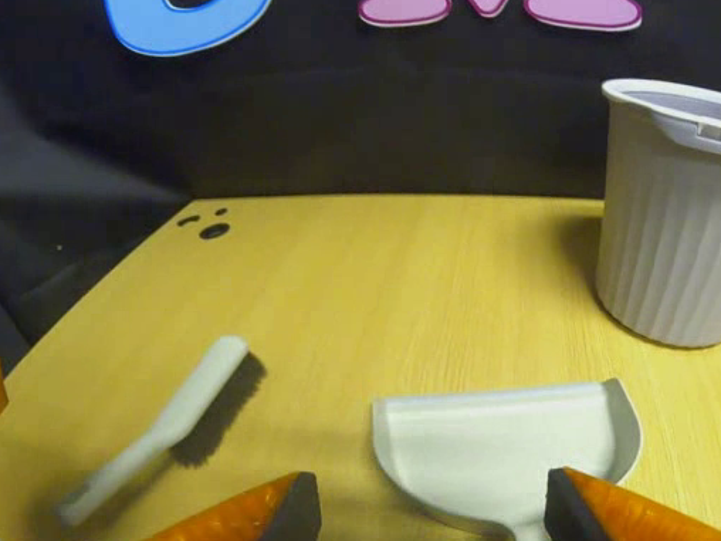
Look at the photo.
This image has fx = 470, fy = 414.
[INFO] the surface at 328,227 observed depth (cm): 63.0
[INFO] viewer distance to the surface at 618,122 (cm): 28.9
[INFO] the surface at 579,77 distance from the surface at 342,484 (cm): 50.6
